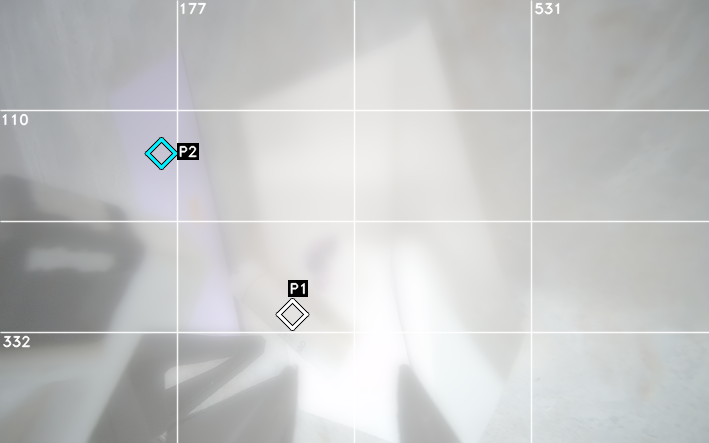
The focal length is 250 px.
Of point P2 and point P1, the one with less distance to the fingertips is point P1.
